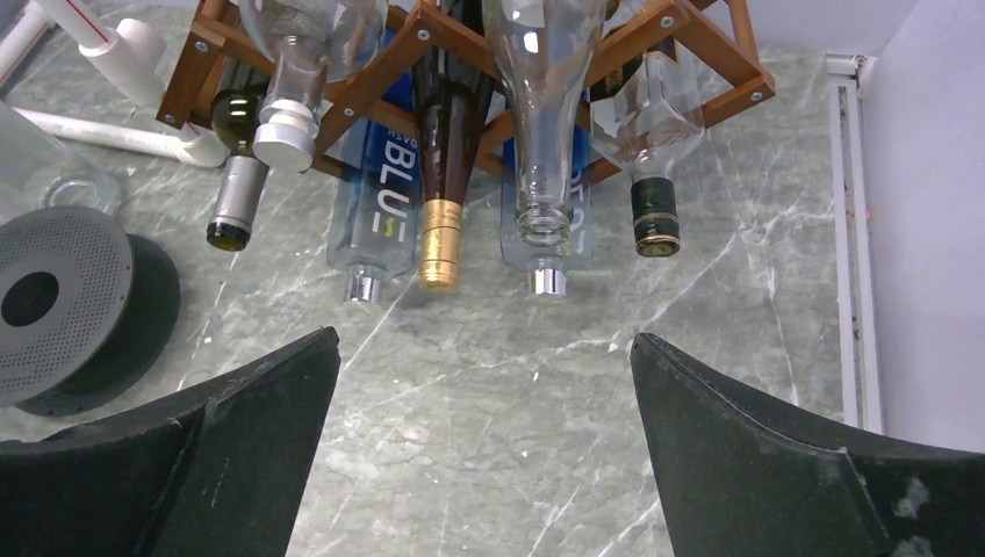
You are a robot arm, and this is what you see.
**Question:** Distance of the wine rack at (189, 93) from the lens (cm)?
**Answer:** 38.4 centimetres

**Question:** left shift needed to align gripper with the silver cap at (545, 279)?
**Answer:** no

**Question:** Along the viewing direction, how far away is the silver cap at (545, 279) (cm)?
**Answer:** 40.3 centimetres

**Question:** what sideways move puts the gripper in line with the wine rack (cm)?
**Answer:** left: 23.5 centimetres

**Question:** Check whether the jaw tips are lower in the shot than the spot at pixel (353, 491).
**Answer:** no

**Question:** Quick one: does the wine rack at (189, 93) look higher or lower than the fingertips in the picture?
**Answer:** higher

